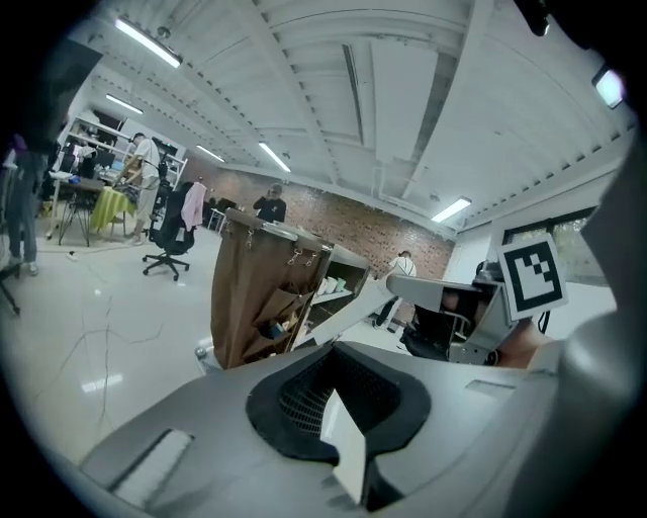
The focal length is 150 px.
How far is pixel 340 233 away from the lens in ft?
11.884

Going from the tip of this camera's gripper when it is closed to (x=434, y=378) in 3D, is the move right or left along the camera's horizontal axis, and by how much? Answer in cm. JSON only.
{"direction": "right", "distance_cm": 3.9}

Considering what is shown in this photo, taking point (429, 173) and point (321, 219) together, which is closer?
point (429, 173)

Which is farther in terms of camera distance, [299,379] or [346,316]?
[346,316]

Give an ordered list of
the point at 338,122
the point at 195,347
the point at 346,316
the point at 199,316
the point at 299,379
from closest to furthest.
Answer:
the point at 299,379 < the point at 346,316 < the point at 195,347 < the point at 199,316 < the point at 338,122

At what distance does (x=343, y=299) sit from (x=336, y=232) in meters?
2.512

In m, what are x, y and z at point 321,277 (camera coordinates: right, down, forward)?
(-0.015, 0.077, 0.672)

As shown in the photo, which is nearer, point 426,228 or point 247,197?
point 426,228

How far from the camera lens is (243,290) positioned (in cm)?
46.3

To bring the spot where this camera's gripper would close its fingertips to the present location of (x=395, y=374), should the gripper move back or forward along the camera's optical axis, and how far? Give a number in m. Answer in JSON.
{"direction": "back", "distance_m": 0.053}

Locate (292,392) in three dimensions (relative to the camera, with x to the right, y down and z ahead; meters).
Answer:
(-0.016, 0.065, 0.061)

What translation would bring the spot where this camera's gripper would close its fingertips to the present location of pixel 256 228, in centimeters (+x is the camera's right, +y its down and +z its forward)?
(-20.9, -14.7, 30.9)

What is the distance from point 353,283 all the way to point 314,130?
253.4cm

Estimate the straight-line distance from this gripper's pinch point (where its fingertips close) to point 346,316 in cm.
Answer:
13.6

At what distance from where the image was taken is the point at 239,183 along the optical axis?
442.5 centimetres

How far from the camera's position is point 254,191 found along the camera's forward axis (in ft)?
13.923

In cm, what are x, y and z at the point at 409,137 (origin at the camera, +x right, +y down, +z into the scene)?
(92.6, -135.2, 127.5)

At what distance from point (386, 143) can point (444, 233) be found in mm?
2666

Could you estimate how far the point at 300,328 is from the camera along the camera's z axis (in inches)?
27.38

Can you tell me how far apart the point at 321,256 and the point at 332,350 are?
564 millimetres

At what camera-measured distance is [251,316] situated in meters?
0.464

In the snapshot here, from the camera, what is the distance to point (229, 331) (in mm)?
586

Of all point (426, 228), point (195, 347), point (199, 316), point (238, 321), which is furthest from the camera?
point (426, 228)

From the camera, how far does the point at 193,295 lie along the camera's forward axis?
1.298 metres

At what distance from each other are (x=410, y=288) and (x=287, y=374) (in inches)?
6.13

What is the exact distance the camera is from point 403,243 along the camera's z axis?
3.286 metres

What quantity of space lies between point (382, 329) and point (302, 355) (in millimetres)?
3030
